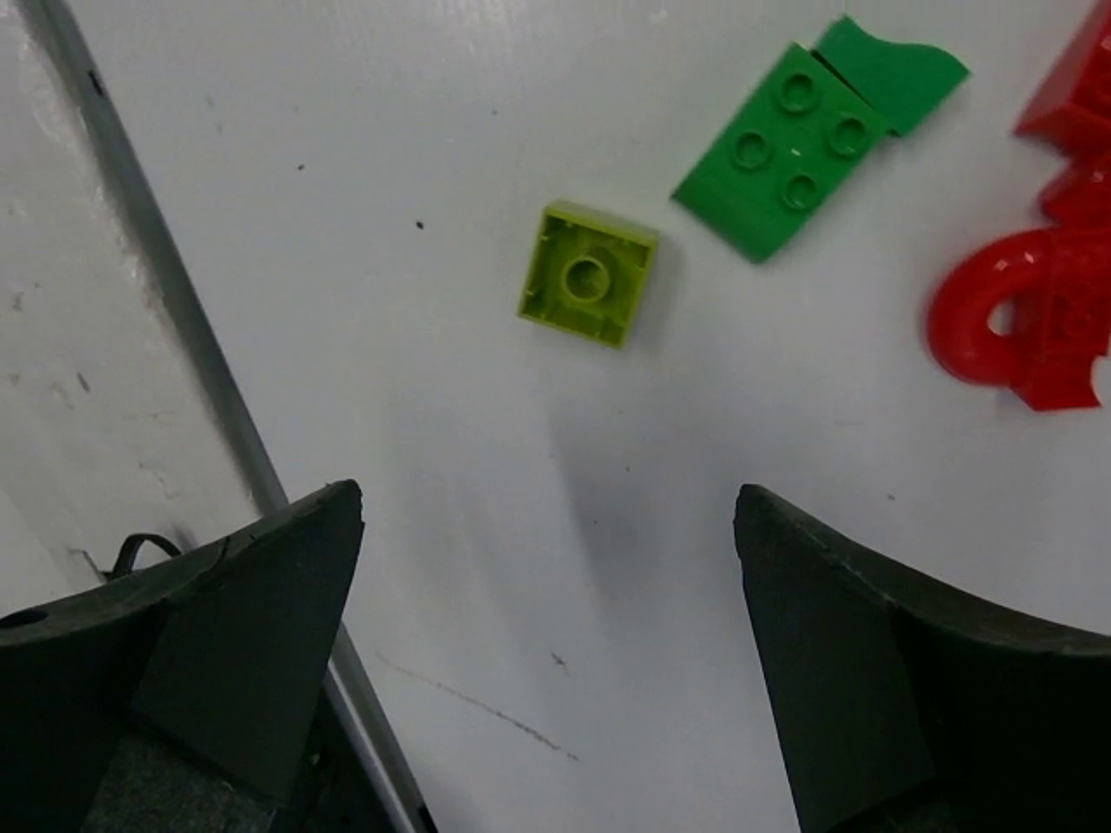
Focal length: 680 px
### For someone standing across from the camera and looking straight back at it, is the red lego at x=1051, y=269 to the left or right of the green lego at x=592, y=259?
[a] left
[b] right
a

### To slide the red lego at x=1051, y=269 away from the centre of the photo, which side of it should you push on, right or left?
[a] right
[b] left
b

